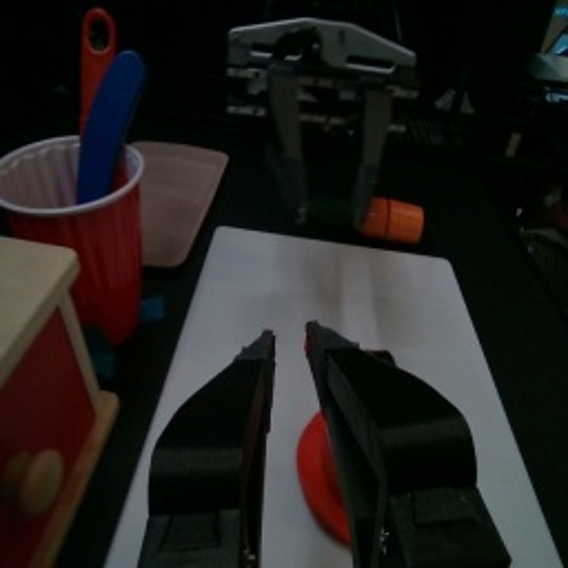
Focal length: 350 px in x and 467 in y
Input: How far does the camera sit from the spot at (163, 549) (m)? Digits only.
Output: 0.066
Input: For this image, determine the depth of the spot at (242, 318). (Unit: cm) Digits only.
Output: 30.9
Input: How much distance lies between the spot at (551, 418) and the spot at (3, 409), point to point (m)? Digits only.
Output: 0.354
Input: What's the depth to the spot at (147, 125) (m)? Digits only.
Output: 0.557
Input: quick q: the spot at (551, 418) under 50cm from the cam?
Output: yes
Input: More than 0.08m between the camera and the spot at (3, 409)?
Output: yes
